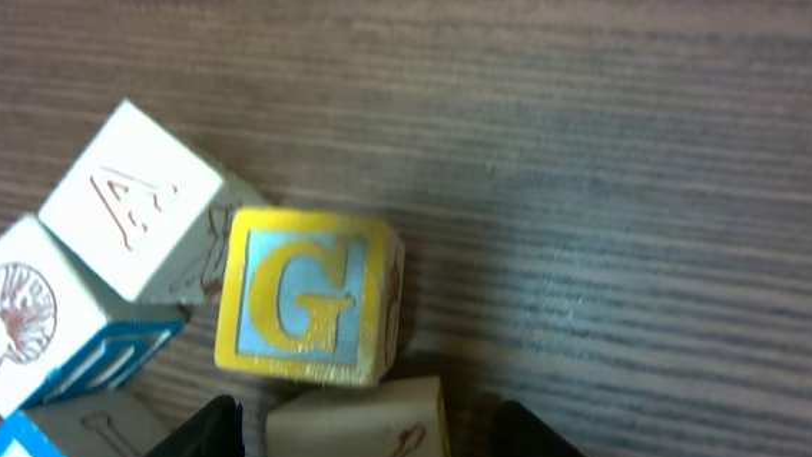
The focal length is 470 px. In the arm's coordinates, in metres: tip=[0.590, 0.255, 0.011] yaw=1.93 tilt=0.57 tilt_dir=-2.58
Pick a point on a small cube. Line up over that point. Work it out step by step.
Small cube: pixel (53, 340)
Where the gripper would land: (377, 423)
Error right in the picture ≈ -0.062 m
Error up in the picture ≈ 0.017 m
Picture right, in the arm's axes = (cos(yaw), sin(yaw)) = (cos(1.93), sin(1.93)) = (-0.352, 0.936)
Picture up, in the arm's axes = (-sin(yaw), cos(yaw)) = (-0.936, -0.352)
Move = error right × picture right + error up × picture up = -0.062 × (-0.352, 0.936) + 0.017 × (-0.936, -0.352) = (0.006, -0.064) m
Goal = tip + move = (0.590, 0.255) + (0.006, -0.064) = (0.596, 0.191) m
Length of the move = √(0.006² + (-0.064)²) = 0.064 m
Lined up before the move (within 0.02 m)? 0.064 ≥ 0.02, so no
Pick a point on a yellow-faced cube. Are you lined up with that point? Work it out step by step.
Yellow-faced cube: pixel (307, 327)
Where the gripper would land: (377, 423)
Error right in the picture ≈ -0.011 m
Error up in the picture ≈ 0.020 m
Picture right, in the arm's axes = (cos(yaw), sin(yaw)) = (cos(1.93), sin(1.93)) = (-0.352, 0.936)
Picture up, in the arm's axes = (-sin(yaw), cos(yaw)) = (-0.936, -0.352)
Move = error right × picture right + error up × picture up = -0.011 × (-0.352, 0.936) + 0.020 × (-0.936, -0.352) = (-0.015, -0.017) m
Goal = tip + move = (0.590, 0.255) + (-0.015, -0.017) = (0.575, 0.238) m
Length of the move = √((-0.015)² + (-0.017)²) = 0.023 m
Lined up (within 0.02 m)? 0.023 ≥ 0.02, so no
